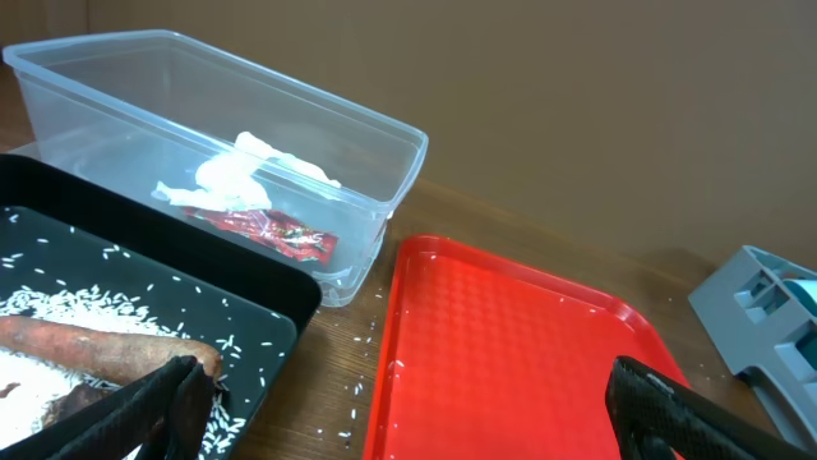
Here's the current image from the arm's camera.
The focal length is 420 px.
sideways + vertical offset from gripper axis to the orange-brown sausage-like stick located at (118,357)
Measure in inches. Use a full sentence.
In gripper coordinates, pointing the fingers straight at the orange-brown sausage-like stick located at (118,357) calls for a shift of 6.2 in left and 3.4 in down.
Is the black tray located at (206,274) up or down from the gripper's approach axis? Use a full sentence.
For pointing at the black tray located at (206,274), the required vertical shift in the gripper's own frame is down.
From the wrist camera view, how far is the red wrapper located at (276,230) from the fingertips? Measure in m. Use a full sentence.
The red wrapper located at (276,230) sits 0.300 m from the gripper's fingertips.
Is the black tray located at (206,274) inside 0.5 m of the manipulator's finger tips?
Yes.
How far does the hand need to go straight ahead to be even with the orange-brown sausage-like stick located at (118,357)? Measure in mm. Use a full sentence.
Along the gripper's pointing direction, the orange-brown sausage-like stick located at (118,357) lies ahead of the fingertips by 99 mm.
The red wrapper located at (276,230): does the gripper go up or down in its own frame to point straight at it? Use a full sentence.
To aim directly at the red wrapper located at (276,230), the end effector must shift, in its own frame, down.
